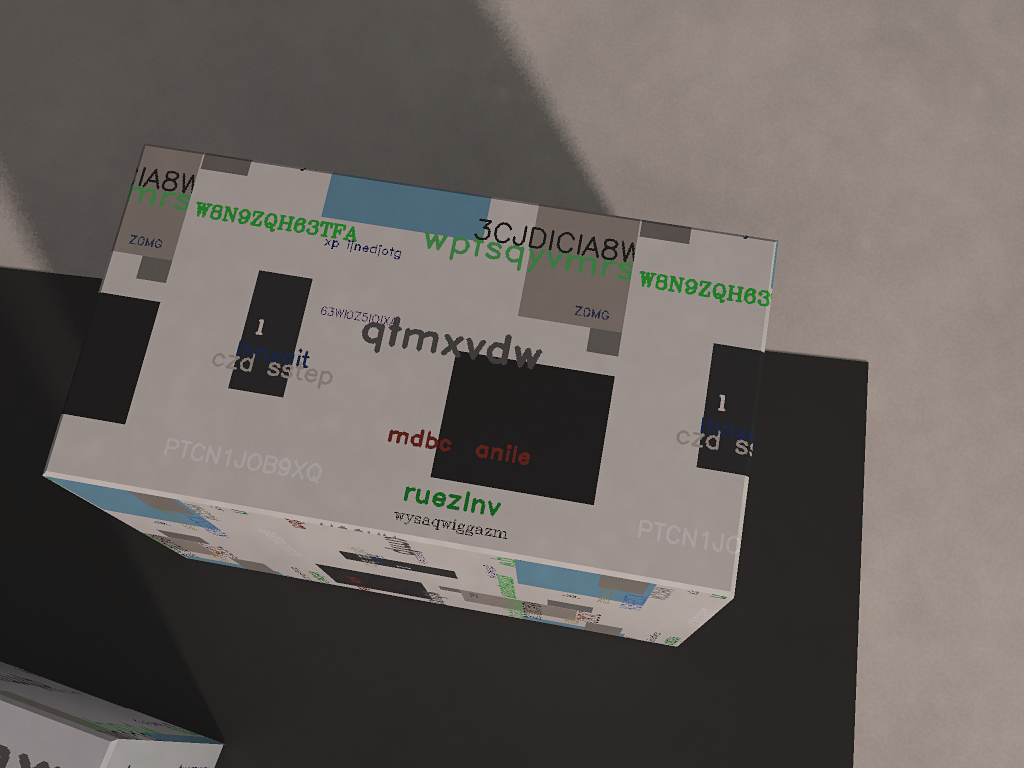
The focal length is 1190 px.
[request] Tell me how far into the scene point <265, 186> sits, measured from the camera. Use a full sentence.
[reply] Relative to the camera, point <265, 186> sits at a depth of 8.7 inches.
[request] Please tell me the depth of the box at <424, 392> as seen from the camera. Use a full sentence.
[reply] The camera depth at the box at <424, 392> is 8.2 inches.
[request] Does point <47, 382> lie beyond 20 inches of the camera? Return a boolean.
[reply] False
